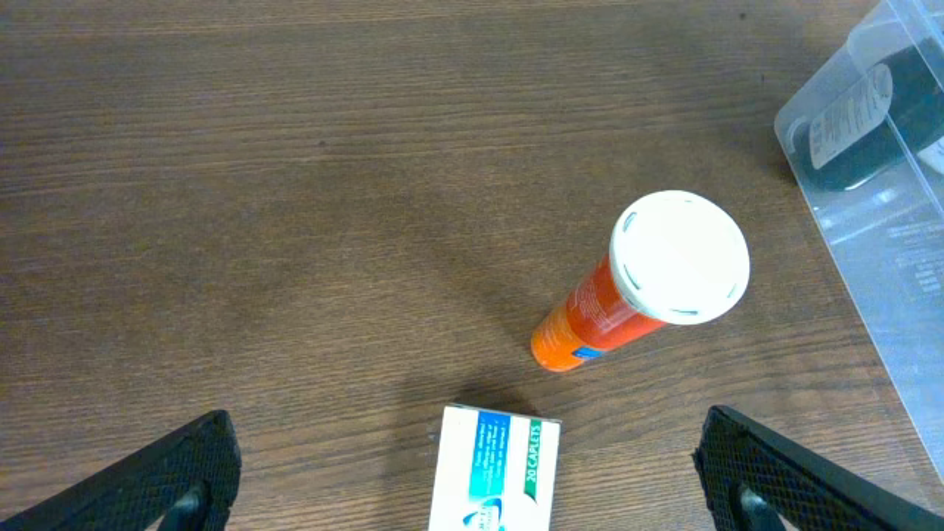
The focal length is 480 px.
Q1. The white cap located at 680,260: still ahead of the fingertips after they advance 5 cm in the direction they face? (Y/N)
A1. N.

Q2. Is the white cap located at 680,260 on the gripper's right or left side? Reply in plain English.
A2. The lateral correction needed for the white cap located at 680,260 is to the right.

Q3. What is the remaining forward travel for the fingers to reach the box located at 496,465? A rough figure will do. Reply in plain English.
A3. In the gripper's forward direction, the gap from the tips to the box located at 496,465 measures 7 cm.

Q4. left/right distance from the fingertips to the box located at 496,465
A rough figure will do. Reply in plain English.
A4. The lateral move that lines the hand up with the box located at 496,465 is 1 cm to the right.

